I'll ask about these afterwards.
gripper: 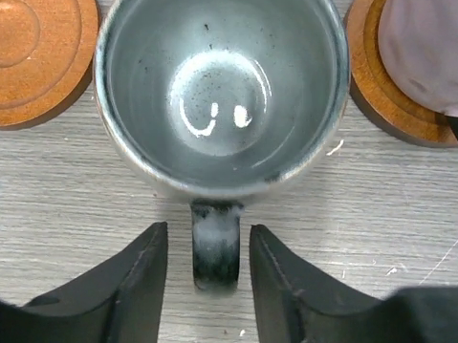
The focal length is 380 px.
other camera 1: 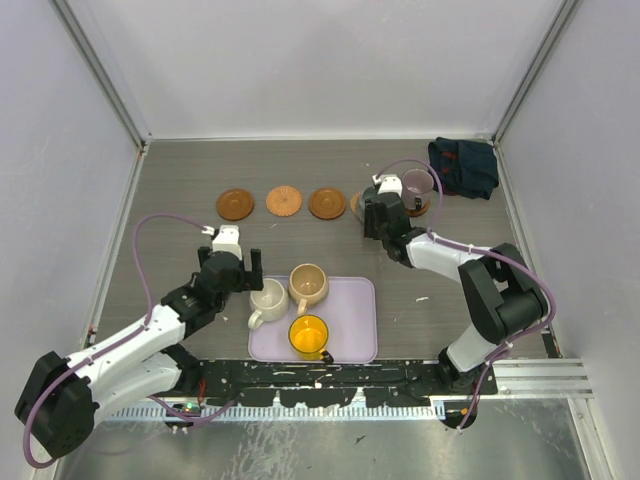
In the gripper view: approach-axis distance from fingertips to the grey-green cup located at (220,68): 4.6 centimetres.
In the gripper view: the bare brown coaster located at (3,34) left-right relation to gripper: Left.
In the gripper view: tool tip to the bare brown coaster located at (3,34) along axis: 12.1 centimetres.
